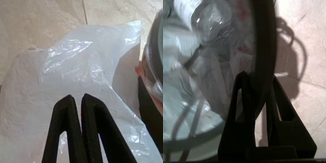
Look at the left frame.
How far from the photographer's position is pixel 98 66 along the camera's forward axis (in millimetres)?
525

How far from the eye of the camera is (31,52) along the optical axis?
56.3 cm

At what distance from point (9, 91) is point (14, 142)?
0.10m

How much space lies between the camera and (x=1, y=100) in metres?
0.59

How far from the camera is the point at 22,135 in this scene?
0.56 metres

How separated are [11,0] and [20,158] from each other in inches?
18.18

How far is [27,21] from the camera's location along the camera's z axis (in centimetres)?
81.2

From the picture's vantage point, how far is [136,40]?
68.5 cm

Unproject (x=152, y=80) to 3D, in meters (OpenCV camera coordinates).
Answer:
(0.101, 0.000, 0.464)

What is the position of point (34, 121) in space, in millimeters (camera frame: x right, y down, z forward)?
(-87, 74, 555)

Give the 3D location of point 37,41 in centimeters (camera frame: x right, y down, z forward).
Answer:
(-11.4, -9.9, 78.8)

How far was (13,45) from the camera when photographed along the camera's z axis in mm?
770

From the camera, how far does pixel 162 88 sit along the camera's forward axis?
45.0cm

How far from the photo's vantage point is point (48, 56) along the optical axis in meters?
0.56
